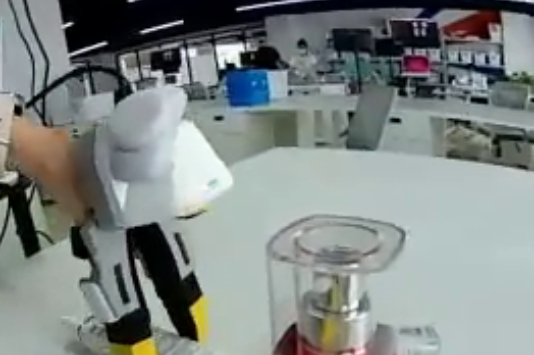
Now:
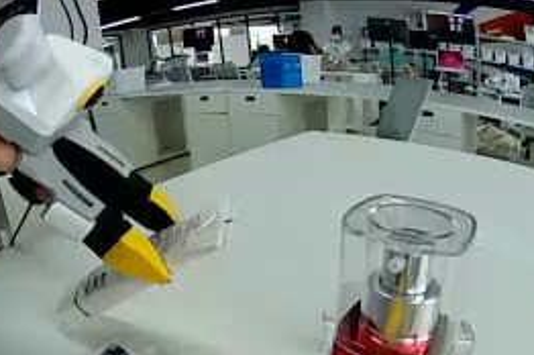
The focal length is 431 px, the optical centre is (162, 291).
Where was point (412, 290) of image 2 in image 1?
[345, 307]
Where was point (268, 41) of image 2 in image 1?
[234, 59]
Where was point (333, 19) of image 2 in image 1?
[298, 32]
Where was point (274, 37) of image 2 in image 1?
[240, 55]
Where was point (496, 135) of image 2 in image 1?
[467, 136]
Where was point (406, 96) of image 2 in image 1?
[373, 105]
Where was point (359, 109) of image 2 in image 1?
[328, 120]
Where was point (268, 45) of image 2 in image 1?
[234, 63]
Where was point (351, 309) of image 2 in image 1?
[287, 331]
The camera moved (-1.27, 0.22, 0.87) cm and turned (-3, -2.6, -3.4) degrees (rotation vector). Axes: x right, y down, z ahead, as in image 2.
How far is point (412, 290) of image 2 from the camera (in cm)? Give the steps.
Match in image 1: (345, 307)
Lens distortion: too large to triangulate
Depth ~ 10.7 cm
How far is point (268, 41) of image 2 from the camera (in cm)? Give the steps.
Match in image 1: (234, 59)
Lens distortion: too large to triangulate
Depth ~ 488.8 cm
